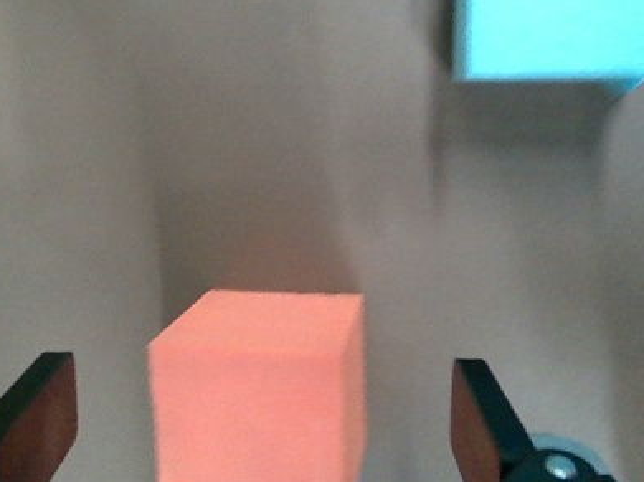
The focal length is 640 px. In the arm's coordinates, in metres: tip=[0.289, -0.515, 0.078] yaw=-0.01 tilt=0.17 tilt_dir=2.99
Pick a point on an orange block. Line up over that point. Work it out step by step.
Orange block: at (260, 405)
Where the gripper would land: (294, 336)
Offset right in the image ≈ -0.009 m
Offset up in the image ≈ -0.019 m
Image right, in the arm's axes = (cos(yaw), sin(yaw)) = (cos(-0.01), sin(-0.01)) = (1.000, -0.010)
Image up, in the arm's axes = (-sin(yaw), cos(yaw)) = (0.010, 1.000)
Move = offset right × image right + offset up × image up = -0.009 × (1.000, -0.010) + (-0.019) × (0.010, 1.000) = (-0.009, -0.019) m
Goal = tip + move = (0.289, -0.515) + (-0.009, -0.019) = (0.280, -0.534) m
Distance to move = √((-0.009)² + (-0.019)²) = 0.021 m
Already lined up (within 0.02 m)? 0.021 ≥ 0.02, so no
